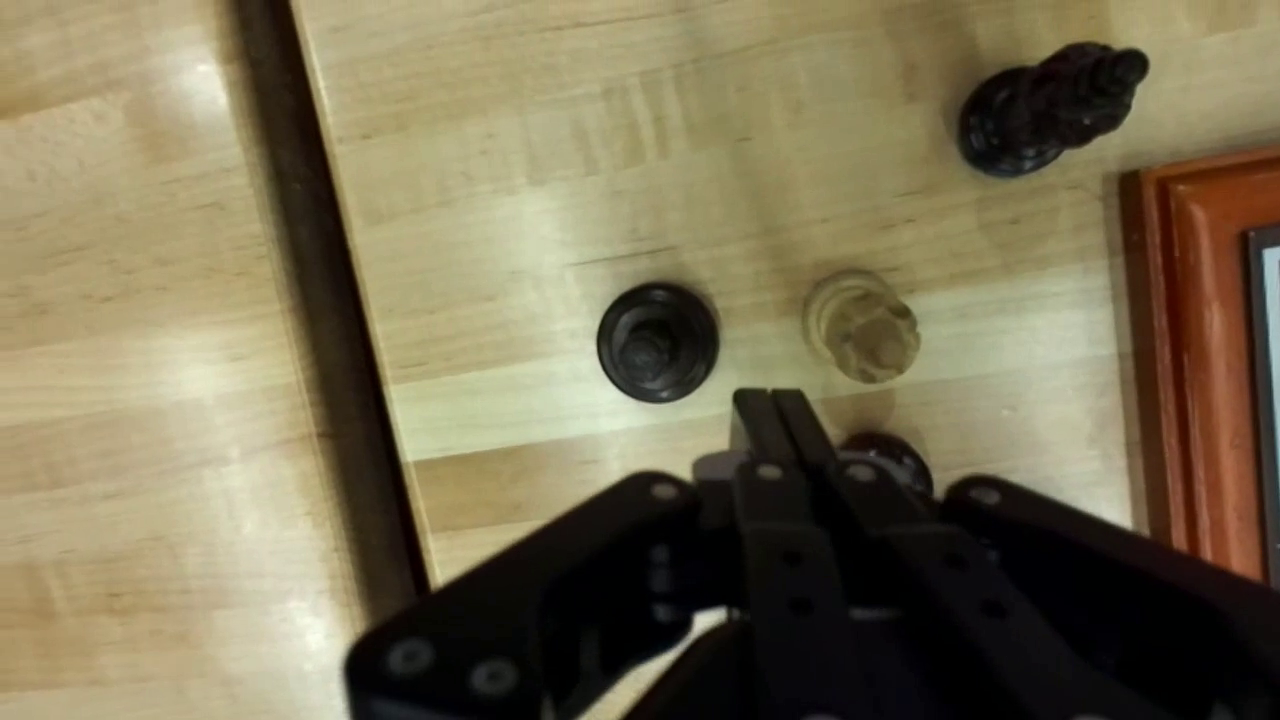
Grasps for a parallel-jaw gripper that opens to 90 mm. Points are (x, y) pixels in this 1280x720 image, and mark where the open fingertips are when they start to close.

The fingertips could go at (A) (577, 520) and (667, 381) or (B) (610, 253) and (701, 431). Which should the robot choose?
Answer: B

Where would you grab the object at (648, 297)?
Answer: [[590, 273], [728, 407]]

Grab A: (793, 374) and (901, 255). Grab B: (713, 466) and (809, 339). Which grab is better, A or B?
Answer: A

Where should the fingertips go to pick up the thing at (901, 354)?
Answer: [[796, 384], [914, 258]]

